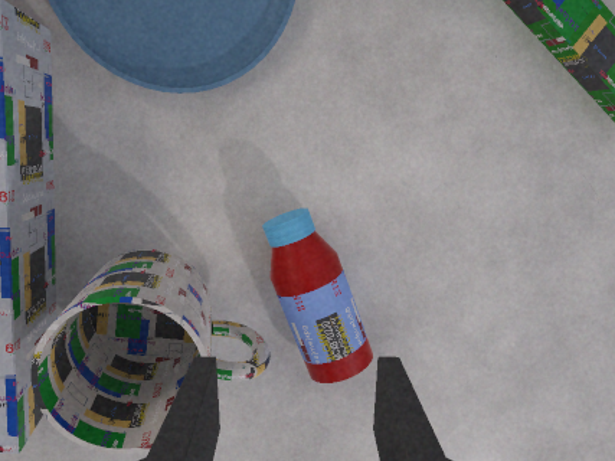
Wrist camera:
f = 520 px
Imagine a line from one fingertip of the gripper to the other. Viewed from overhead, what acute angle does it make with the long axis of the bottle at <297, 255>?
69 degrees
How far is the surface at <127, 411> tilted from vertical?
0 degrees
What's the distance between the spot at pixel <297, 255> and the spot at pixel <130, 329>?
0.123 m
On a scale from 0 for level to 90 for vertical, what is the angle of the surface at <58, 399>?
90 degrees
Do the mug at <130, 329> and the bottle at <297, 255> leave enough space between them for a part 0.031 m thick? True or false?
false
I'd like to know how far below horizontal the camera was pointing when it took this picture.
76 degrees
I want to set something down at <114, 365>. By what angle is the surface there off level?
90 degrees
